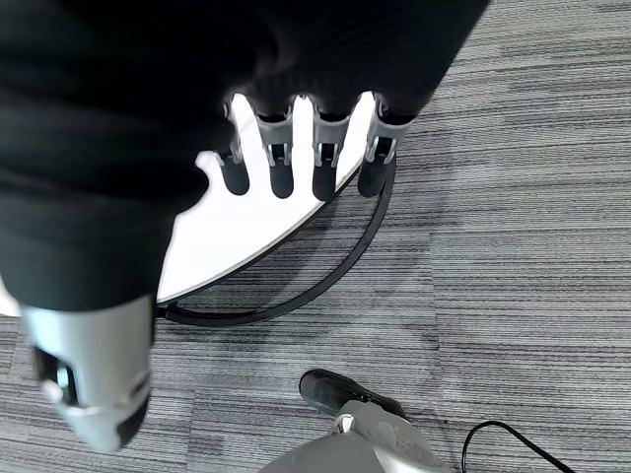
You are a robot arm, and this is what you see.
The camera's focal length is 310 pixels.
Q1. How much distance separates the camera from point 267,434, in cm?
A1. 56.4

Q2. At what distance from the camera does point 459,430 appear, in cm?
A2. 52.2

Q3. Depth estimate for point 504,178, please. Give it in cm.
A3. 58.7

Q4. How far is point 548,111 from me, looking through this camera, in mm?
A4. 601

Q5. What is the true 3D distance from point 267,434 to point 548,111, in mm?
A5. 807

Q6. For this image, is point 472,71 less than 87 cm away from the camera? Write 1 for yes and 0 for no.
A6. 1

